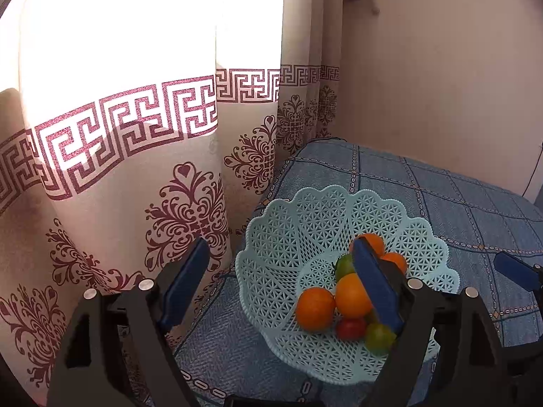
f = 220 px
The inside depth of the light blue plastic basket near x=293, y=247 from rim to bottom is 50 millimetres.
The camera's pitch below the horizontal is 40 degrees.
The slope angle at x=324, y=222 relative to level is 43 degrees.
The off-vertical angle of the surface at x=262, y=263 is 37 degrees.
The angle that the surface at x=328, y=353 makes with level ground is 42 degrees.
